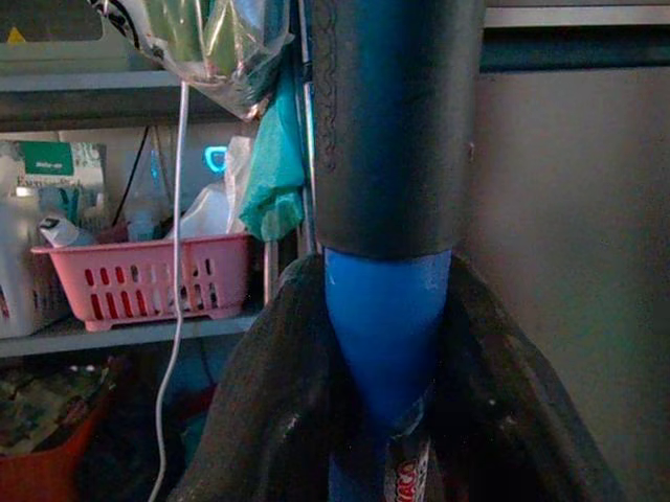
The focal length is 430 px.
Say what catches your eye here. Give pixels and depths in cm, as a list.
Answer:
- blue handle [387,314]: 6.2 cm

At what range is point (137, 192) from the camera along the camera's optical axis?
3.116 ft

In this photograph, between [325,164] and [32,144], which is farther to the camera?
[32,144]

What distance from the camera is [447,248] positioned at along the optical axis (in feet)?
0.203

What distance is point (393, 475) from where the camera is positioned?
77mm

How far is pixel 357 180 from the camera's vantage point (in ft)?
0.191

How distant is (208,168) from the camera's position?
37.18 inches

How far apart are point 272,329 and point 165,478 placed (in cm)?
76.8

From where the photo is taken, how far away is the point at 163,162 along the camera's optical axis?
0.945 m

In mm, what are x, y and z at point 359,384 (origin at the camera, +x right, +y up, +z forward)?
(4, -22, 69)

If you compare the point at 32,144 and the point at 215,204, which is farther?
the point at 32,144

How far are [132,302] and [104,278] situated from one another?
5.1 cm

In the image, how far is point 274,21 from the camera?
0.346 metres

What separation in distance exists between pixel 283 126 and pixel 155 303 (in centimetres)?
34.9

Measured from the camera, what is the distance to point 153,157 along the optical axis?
3.085 feet

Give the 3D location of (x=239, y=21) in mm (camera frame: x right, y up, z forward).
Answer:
(-79, 188, 347)

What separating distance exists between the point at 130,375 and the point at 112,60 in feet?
1.876

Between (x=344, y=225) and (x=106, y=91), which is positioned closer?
(x=344, y=225)
